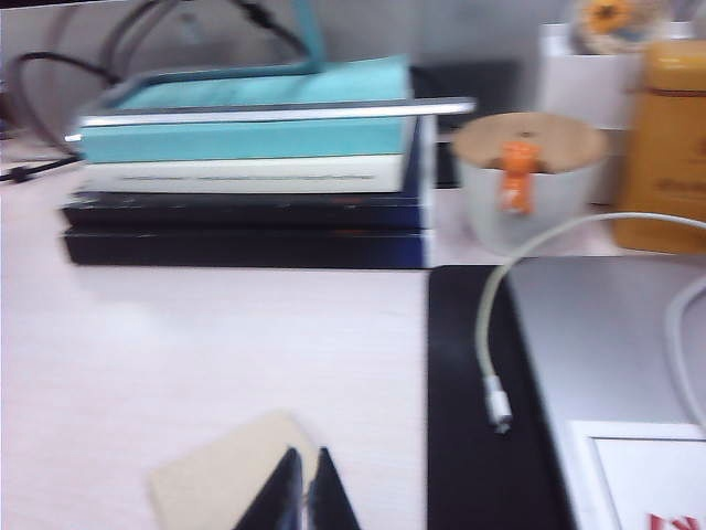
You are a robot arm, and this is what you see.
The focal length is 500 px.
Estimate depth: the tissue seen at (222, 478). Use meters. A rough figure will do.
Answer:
0.24 meters.
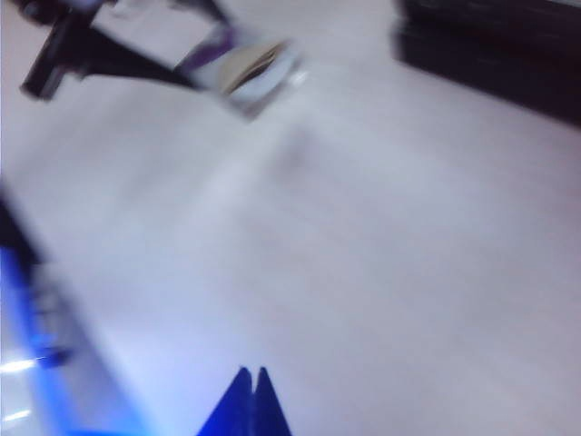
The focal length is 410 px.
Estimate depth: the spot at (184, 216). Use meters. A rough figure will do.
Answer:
0.36 meters.
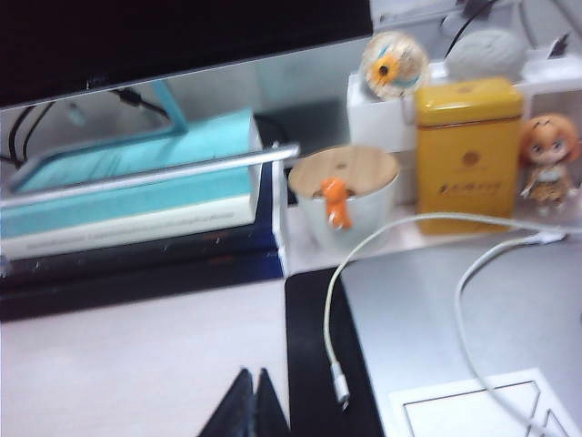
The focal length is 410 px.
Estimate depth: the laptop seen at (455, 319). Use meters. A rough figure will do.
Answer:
0.29 meters.
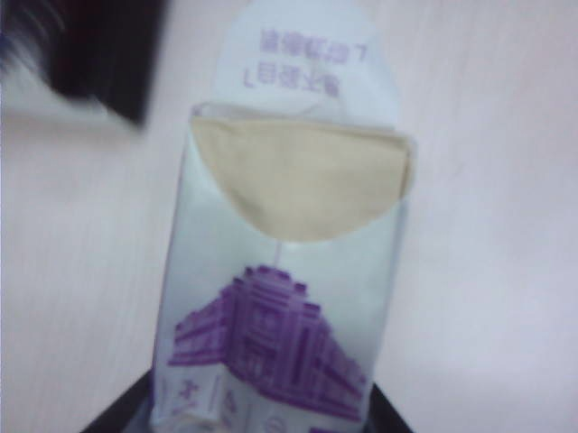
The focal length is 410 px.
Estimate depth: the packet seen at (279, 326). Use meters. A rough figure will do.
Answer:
0.09 meters.
